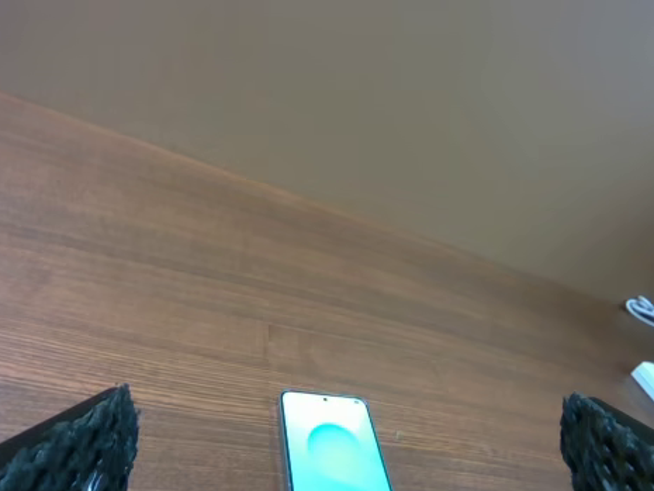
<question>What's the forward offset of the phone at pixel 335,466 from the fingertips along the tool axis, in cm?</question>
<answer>13.2 cm.</answer>
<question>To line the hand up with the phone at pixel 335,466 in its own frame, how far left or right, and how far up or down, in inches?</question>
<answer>Left: 0.6 in, down: 7.1 in.</answer>
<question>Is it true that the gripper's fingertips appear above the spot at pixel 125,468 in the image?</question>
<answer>Yes.</answer>
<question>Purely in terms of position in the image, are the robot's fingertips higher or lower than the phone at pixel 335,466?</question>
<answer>Higher.</answer>
